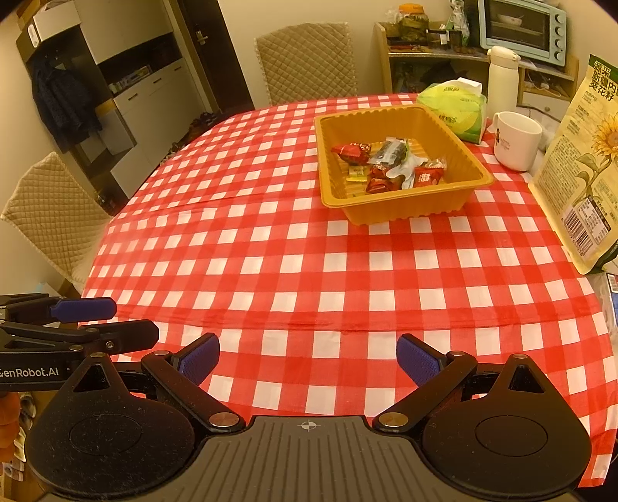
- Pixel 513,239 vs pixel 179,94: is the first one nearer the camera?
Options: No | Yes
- Yes
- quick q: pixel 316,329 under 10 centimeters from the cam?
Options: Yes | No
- No
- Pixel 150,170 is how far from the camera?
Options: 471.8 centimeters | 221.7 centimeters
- 221.7 centimeters
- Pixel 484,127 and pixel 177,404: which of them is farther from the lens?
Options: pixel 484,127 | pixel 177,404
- pixel 484,127
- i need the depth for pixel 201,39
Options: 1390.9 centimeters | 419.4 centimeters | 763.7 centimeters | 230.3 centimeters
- 230.3 centimeters
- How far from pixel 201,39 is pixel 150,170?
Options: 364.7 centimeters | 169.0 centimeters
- 169.0 centimeters
